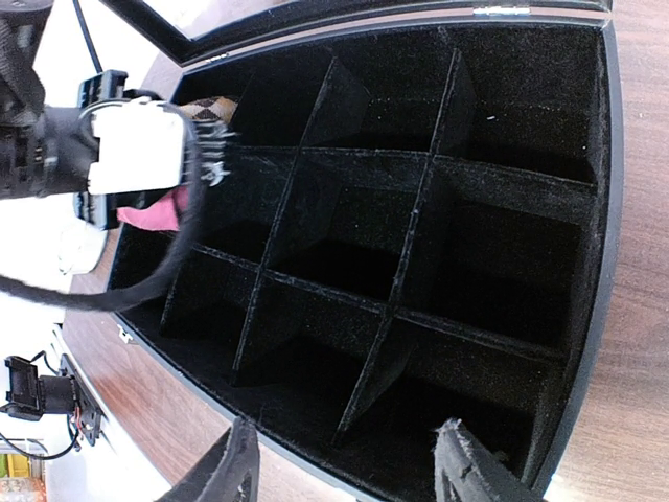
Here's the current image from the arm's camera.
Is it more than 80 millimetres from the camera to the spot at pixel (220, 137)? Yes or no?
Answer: Yes
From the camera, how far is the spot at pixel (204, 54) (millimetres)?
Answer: 266 millimetres
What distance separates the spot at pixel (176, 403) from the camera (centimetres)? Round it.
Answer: 30 centimetres
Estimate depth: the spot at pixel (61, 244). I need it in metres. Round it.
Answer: 0.49 metres
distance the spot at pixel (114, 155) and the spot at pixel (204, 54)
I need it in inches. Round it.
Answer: 6 inches
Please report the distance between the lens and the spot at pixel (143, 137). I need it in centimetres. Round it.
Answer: 16 centimetres
